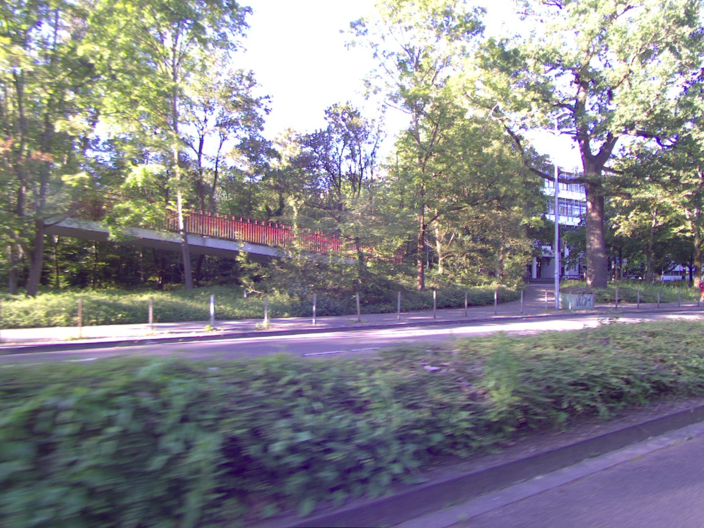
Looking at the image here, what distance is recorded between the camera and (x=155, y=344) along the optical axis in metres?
9.53

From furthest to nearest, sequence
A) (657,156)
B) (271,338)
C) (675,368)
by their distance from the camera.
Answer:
(657,156), (271,338), (675,368)

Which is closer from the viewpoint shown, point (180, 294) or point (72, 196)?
point (72, 196)

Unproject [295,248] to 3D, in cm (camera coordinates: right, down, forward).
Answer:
(-229, -61, 1743)

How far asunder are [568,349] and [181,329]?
30.6ft

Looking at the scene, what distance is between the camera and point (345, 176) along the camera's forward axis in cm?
3134

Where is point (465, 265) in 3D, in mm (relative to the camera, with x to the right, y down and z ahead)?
(6258, 76, 24272)

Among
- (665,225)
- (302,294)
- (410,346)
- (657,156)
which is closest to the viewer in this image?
(410,346)

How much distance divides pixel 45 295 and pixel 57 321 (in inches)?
98.4

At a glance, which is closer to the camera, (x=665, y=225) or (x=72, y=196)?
(x=72, y=196)

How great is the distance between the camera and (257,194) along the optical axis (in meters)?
32.4

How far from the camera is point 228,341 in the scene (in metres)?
10.1

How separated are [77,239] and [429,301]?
17.9 m

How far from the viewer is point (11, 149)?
479 inches

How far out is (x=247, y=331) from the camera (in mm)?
11364

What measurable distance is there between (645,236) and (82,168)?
50.0 meters

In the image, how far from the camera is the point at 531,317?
617 inches

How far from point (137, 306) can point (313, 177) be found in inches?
731

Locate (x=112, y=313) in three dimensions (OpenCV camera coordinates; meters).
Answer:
(-7.12, 1.43, 12.61)

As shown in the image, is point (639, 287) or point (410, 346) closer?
point (410, 346)

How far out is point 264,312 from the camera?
1239cm

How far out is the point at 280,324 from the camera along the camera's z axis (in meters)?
12.5

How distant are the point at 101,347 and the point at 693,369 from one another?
10180 mm
